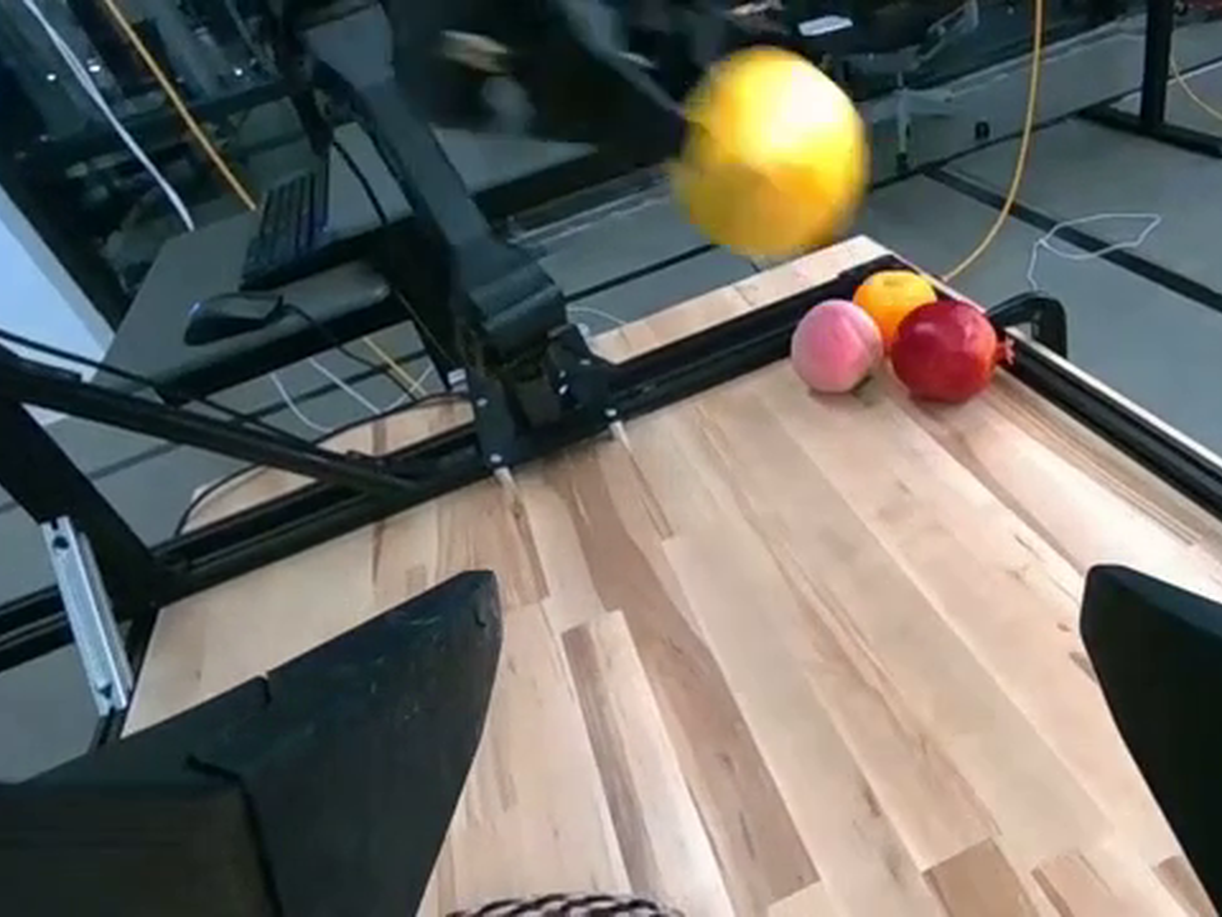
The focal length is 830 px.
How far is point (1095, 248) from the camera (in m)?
2.58
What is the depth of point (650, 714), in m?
0.50
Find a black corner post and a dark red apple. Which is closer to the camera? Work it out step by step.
Black corner post: at (1149, 126), depth ≈ 310.7 cm
Dark red apple: at (950, 352), depth ≈ 63.3 cm
Compare the depths: 63.3 < 310.7
Answer: dark red apple
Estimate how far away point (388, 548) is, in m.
0.69
